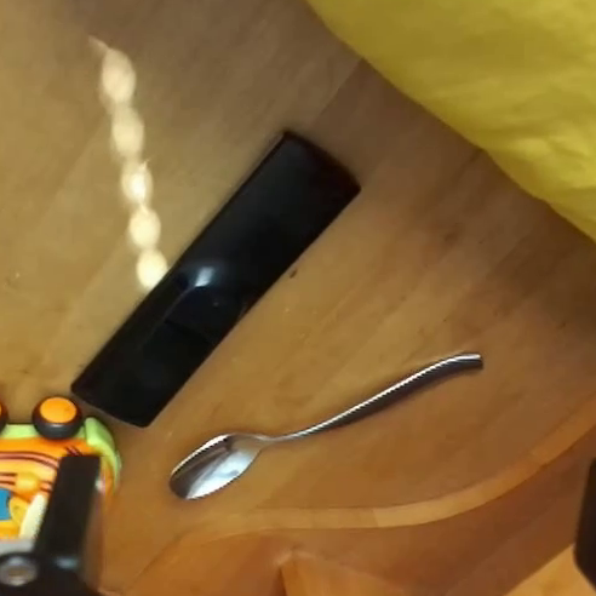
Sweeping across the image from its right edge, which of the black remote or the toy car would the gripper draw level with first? the black remote
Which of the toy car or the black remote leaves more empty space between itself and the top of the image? the toy car
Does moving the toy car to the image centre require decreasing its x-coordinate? no
